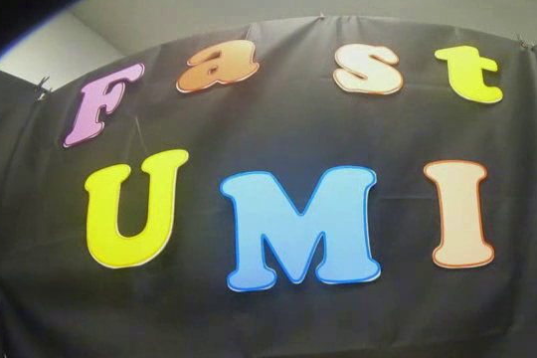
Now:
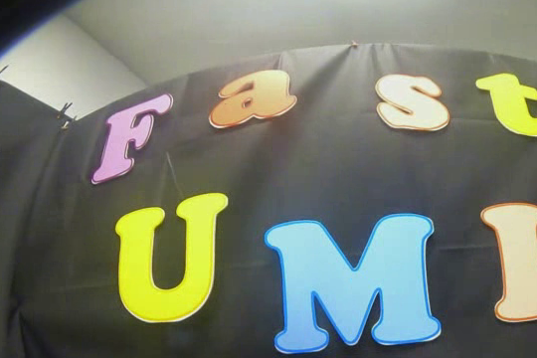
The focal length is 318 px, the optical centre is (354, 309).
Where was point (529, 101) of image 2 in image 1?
[485, 72]
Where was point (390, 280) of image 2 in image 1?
[333, 225]
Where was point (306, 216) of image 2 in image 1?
[260, 168]
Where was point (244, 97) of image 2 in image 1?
[210, 65]
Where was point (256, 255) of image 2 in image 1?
[212, 203]
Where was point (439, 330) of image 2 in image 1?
[378, 272]
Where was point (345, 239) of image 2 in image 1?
[294, 188]
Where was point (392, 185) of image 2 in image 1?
[341, 141]
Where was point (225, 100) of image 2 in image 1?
[192, 68]
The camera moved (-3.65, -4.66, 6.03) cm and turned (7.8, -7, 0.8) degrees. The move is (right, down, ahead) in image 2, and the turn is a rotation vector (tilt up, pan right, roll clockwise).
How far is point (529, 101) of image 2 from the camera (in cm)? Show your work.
In image 1: (485, 72)
Lens distortion: too large to triangulate
Depth by eye ≈ 60.9 cm
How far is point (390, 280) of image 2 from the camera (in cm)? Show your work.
In image 1: (333, 225)
Lens distortion: too large to triangulate
Depth by eye ≈ 62.4 cm
